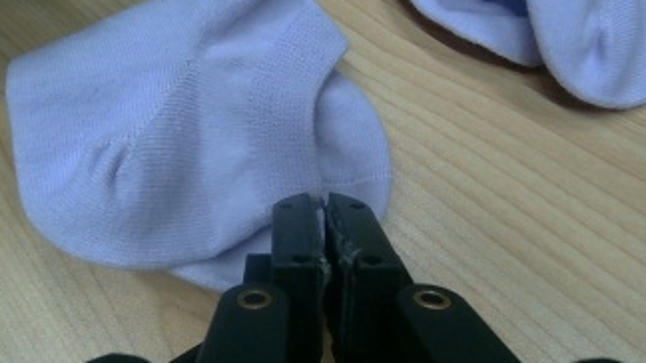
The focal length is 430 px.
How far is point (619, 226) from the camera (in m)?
0.115
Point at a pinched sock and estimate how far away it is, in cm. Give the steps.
Position in the image: (162, 104)
Edges: (20, 196), (334, 65)
Apparent size = sqrt((334 - 20)**2 + (196 - 65)**2) = 340 px
True size ~ 7.7 cm
Distance from the camera = focal length * true size / apparent size = 430 * 7.7 / 340 = 9.7 cm
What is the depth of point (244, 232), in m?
0.095
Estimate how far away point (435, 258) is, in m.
0.113
